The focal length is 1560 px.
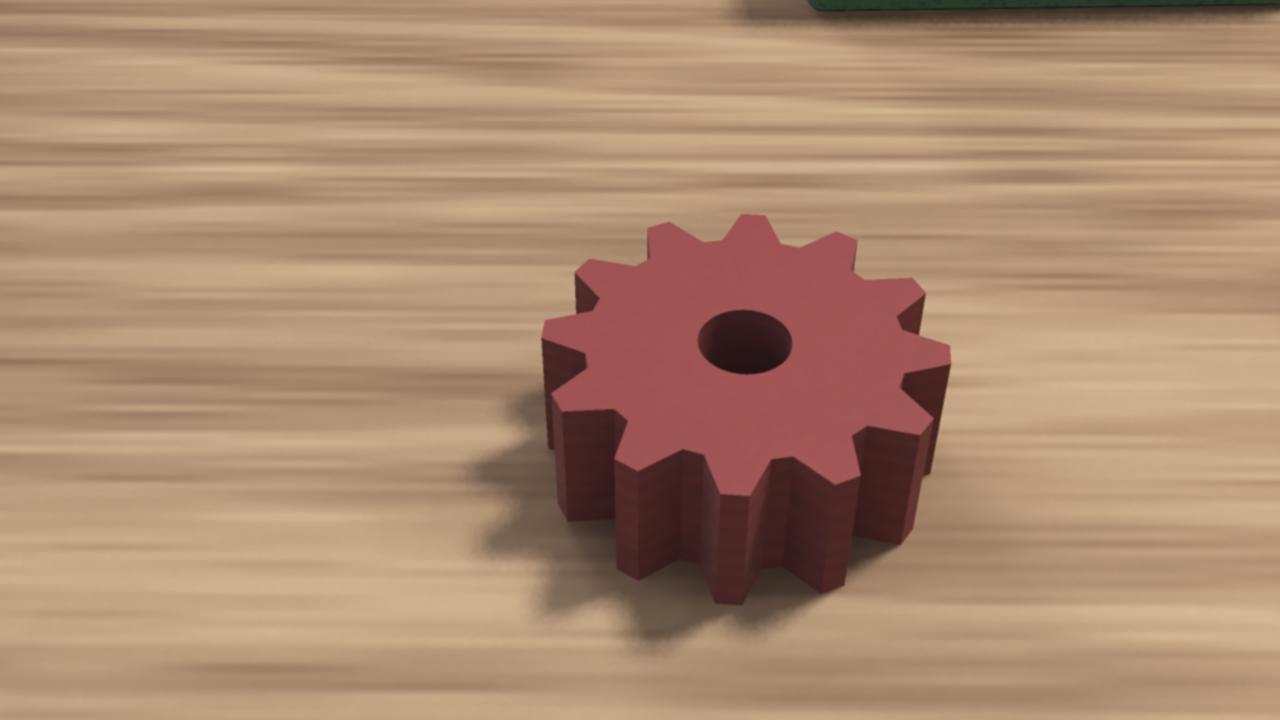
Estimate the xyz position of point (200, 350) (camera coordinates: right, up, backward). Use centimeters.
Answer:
(-6.7, 0.1, -23.8)

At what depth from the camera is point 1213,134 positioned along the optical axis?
278 millimetres

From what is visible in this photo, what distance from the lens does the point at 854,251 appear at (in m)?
0.221

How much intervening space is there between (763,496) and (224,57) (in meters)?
0.157

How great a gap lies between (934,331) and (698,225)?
1.74 inches

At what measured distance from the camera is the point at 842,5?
306mm

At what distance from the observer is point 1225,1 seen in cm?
30.7

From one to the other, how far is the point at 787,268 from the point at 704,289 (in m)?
0.013

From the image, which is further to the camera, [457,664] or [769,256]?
[769,256]

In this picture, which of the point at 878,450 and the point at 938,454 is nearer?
the point at 878,450

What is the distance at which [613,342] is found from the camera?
0.682 ft

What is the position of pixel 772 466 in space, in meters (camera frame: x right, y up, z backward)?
(0.016, -0.013, -0.194)

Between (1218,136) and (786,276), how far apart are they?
10.6 centimetres

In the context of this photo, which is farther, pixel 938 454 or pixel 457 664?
pixel 938 454

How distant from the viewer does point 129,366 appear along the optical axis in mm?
236

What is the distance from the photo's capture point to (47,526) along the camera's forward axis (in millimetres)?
213

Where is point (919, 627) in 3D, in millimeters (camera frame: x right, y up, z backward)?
(36, -34, -201)

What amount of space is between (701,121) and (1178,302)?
0.290 feet

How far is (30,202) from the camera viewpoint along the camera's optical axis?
26.5 cm

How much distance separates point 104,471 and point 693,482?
0.085 metres

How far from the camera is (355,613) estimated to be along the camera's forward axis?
203mm
